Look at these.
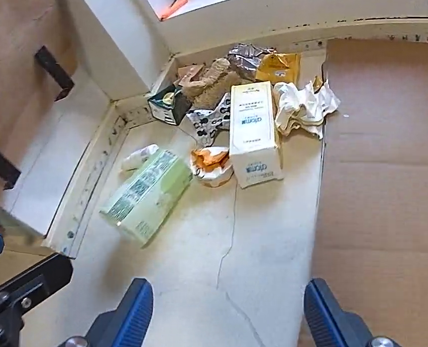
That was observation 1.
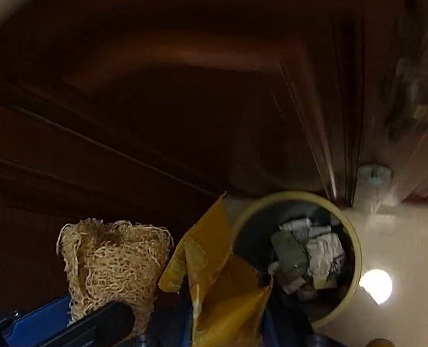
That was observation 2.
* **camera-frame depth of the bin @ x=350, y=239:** 18.3 in
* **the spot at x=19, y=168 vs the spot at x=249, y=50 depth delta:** 4.6 in
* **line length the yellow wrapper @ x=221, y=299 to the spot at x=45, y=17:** 6.2 in
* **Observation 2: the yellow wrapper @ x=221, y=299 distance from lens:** 4.1 in
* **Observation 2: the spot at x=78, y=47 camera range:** 6.4 in
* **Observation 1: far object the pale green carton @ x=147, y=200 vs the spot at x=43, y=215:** the spot at x=43, y=215
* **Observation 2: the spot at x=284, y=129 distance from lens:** 10.3 in
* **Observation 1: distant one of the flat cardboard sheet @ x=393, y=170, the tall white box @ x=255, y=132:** the tall white box
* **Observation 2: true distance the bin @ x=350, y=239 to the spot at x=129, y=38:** 17.8 in
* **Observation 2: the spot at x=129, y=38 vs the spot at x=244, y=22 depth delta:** 0.9 in
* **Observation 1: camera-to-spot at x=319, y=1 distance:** 15.3 in
